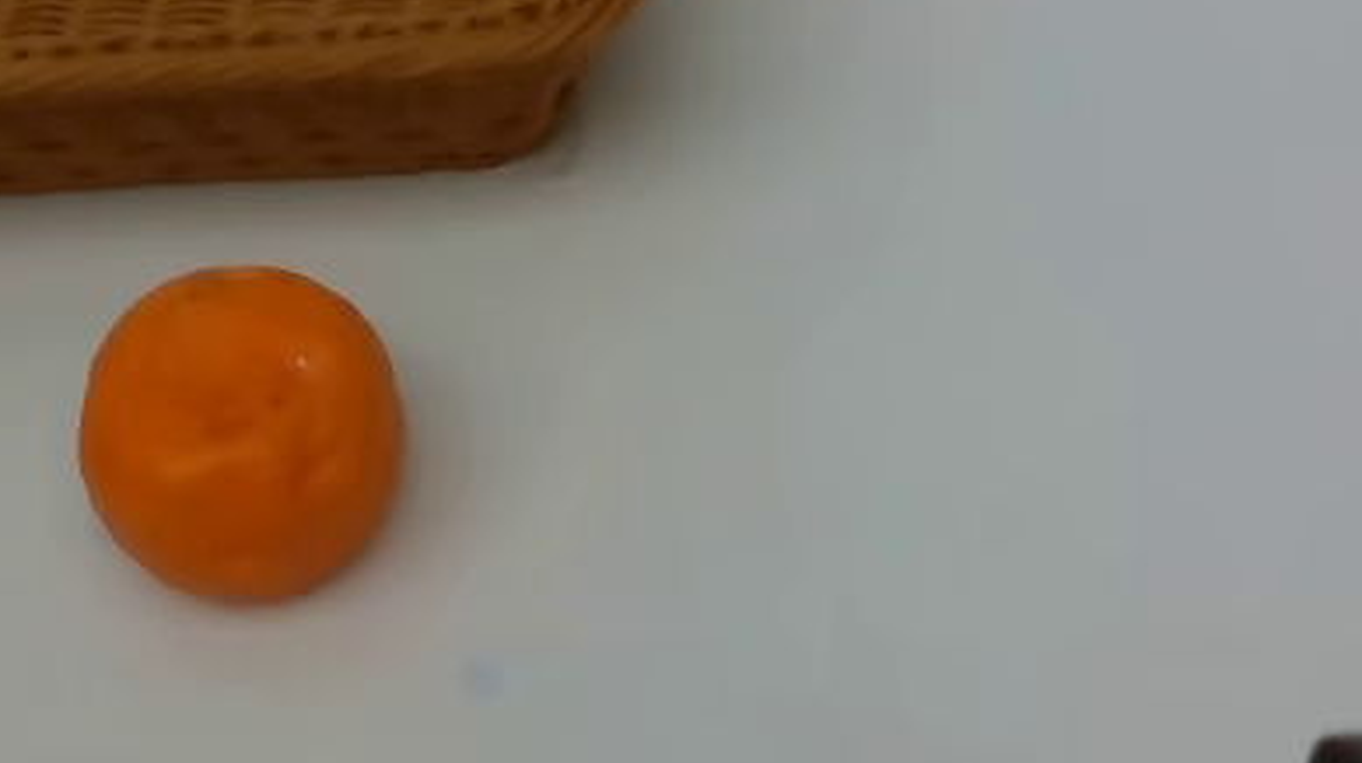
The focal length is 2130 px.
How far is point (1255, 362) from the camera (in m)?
0.487
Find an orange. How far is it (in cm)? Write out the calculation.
Pixel: (239, 428)
Endpoints: (241, 267), (241, 603)
Span in the image = 603 - 267 = 336 px
Real span ≈ 7.4 cm
Depth = focal length * real span / span in the image = 2130 * 7.4 / 336 = 46.9 cm
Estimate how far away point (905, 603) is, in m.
0.453
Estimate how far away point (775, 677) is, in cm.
44.4
